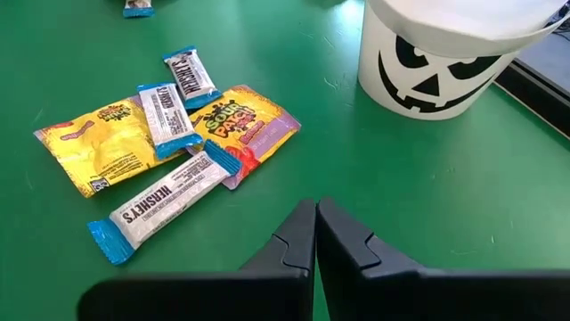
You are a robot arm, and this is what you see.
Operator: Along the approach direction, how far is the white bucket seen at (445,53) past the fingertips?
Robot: 11.2 centimeters
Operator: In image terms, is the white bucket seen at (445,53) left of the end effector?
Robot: Nope
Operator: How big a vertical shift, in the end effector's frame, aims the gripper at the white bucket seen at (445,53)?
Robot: Up: 5.6 centimeters
